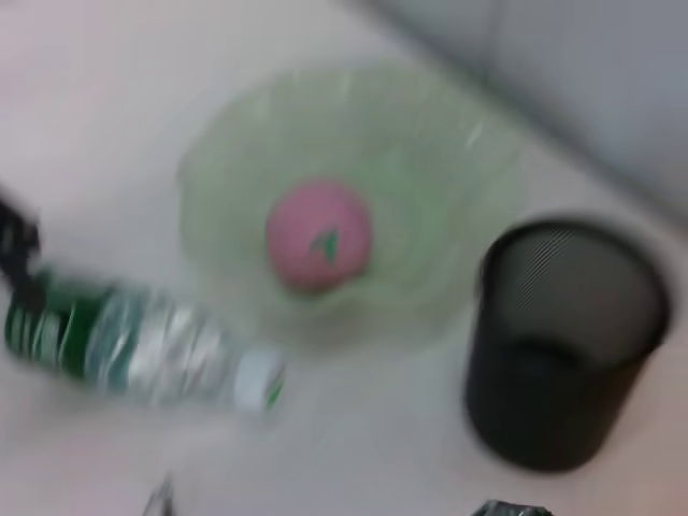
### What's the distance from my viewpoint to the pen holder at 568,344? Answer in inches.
It's about 13.4 inches away.

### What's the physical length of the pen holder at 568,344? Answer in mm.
That's around 126 millimetres.

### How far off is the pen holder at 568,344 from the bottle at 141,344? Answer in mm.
Approximately 224 millimetres.

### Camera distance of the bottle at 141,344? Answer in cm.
About 34.7 centimetres.

